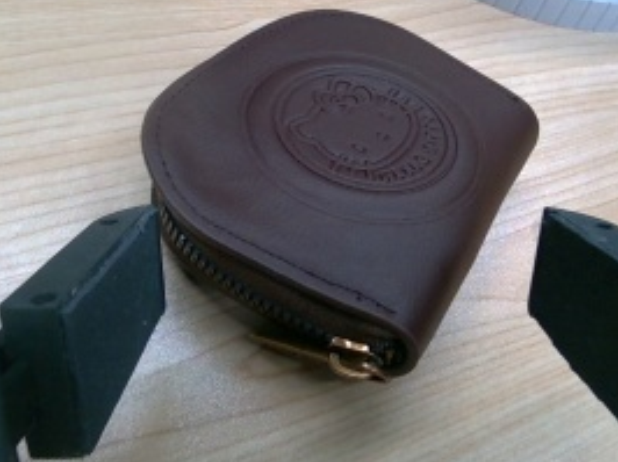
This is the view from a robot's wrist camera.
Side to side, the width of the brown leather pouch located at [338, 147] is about 8.5 centimetres.
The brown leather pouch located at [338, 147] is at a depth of 12.6 centimetres.
